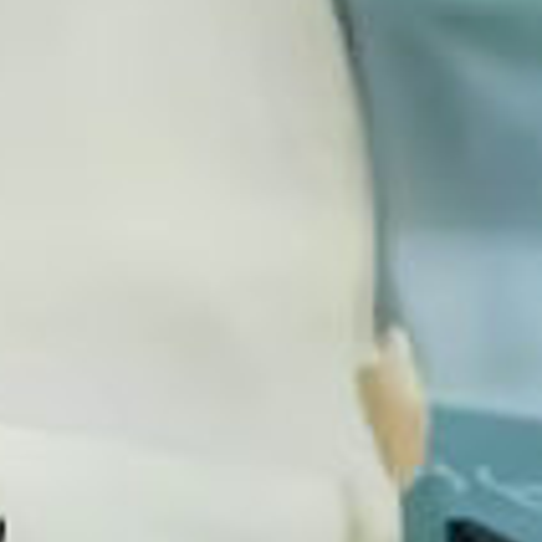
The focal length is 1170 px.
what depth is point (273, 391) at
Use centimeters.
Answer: The depth is 26.7 centimeters.
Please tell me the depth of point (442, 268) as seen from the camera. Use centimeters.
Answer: 23.0 centimeters from the camera.
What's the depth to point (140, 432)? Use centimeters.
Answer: Maybe 29.3 centimeters.
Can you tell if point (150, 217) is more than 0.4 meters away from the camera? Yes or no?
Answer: no
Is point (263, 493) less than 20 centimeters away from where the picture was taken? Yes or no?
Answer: no
